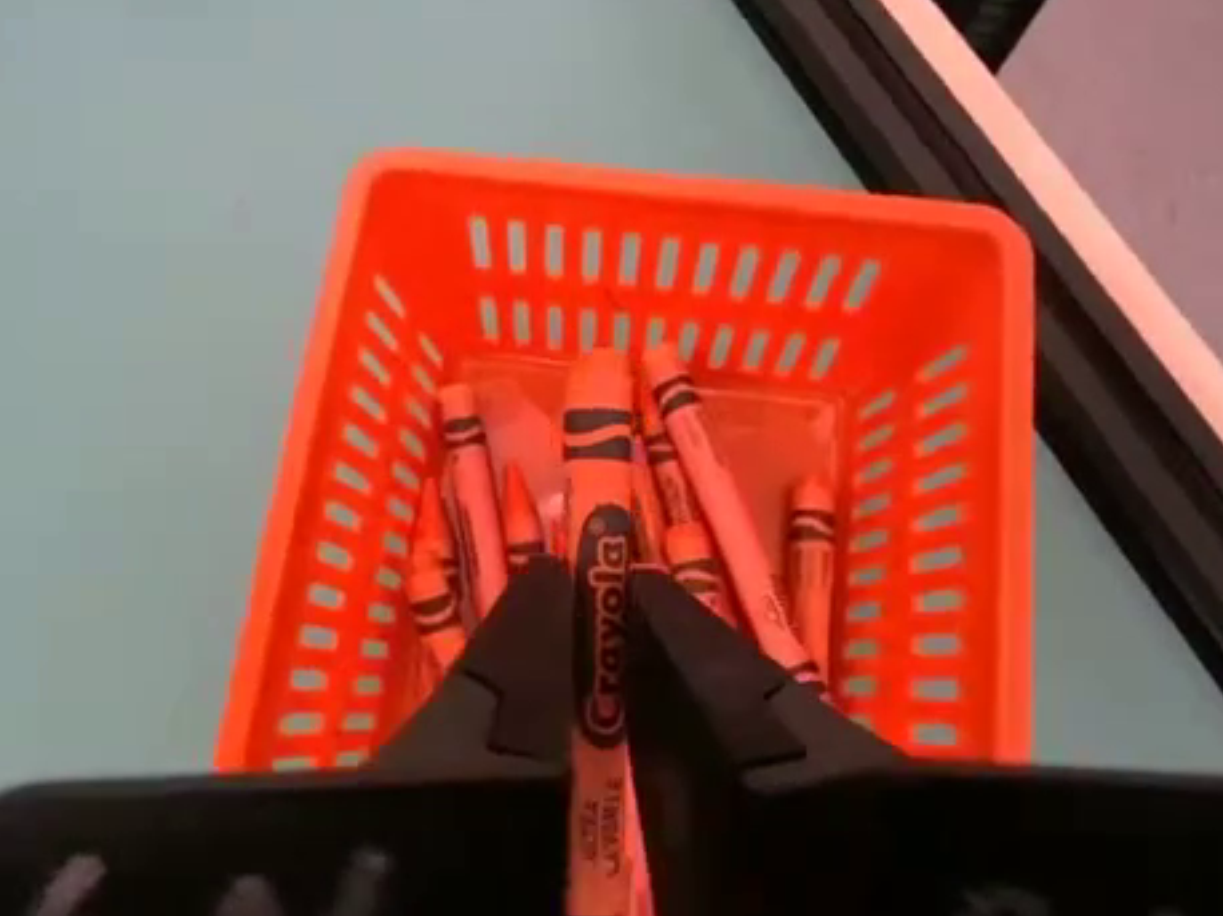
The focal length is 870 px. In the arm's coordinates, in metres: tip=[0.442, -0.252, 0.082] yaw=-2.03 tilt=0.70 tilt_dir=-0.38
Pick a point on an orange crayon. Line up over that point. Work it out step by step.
Orange crayon: pixel (599, 554)
Going straight down, the gripper lands at: (595, 670)
Gap right in the image ≈ 0.000 m
Gap up in the image ≈ 0.005 m
Image right, in the arm's axes = (cos(yaw), sin(yaw)) = (cos(-2.03), sin(-2.03)) = (-0.443, -0.896)
Image up, in the arm's axes = (-sin(yaw), cos(yaw)) = (0.896, -0.443)
Move = gap right · image right + gap up · image up = 0.000 · (-0.443, -0.896) + 0.005 · (0.896, -0.443) = (0.004, -0.002) m
Target = tip + move = (0.442, -0.252) + (0.004, -0.002) = (0.446, -0.254) m
Length of the move = √(0.004² + (-0.002)²) = 0.004 m
Lined up to begin with (within 0.02 m)? 0.004 < 0.02, so yes
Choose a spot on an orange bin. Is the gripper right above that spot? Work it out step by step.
Orange bin: pixel (367, 324)
Going straight down, the gripper lands at: (595, 670)
Gap right in the image ≈ -0.040 m
Gap up in the image ≈ 0.055 m
Image right, in the arm's axes = (cos(yaw), sin(yaw)) = (cos(-2.03), sin(-2.03)) = (-0.443, -0.896)
Image up, in the arm's axes = (-sin(yaw), cos(yaw)) = (0.896, -0.443)
Move = gap right · image right + gap up · image up = -0.040 · (-0.443, -0.896) + 0.055 · (0.896, -0.443) = (0.067, 0.011) m
Target = tip + move = (0.442, -0.252) + (0.067, 0.011) = (0.509, -0.241) m
Length of the move = √(0.067² + 0.011²) = 0.068 m
Lined up (within 0.02 m)? 0.068 ≥ 0.02, so no
